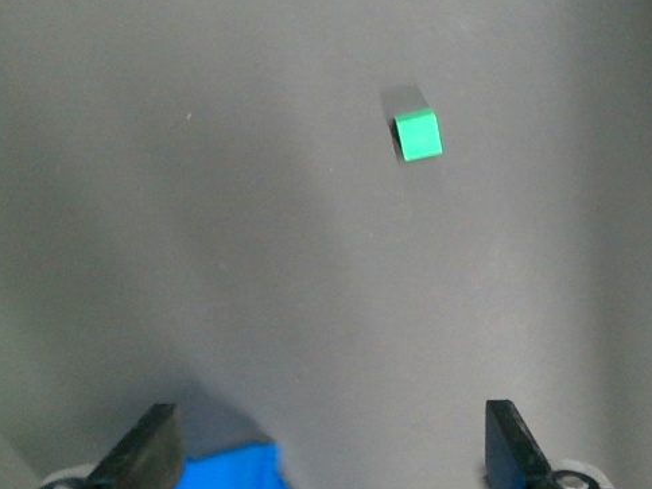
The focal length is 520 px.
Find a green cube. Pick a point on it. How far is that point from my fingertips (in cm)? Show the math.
Where the fingertips would meet: at (335, 436), depth ≈ 16.4 cm
Green cube: at (415, 125), depth ≈ 46.8 cm
Forward = object depth − fingertip depth = 46.8 − 16.4 = 30.4 cm
Right of the fingertips ≈ 5.3 cm
Down from the fingertips ≈ -16.3 cm
Total distance = √(forward² + right² + down²) = √(30.4² + 5.3² + (-16.3)²) = 34.9 cm
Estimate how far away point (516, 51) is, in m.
0.472
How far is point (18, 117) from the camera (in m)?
0.486
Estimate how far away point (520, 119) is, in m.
0.497
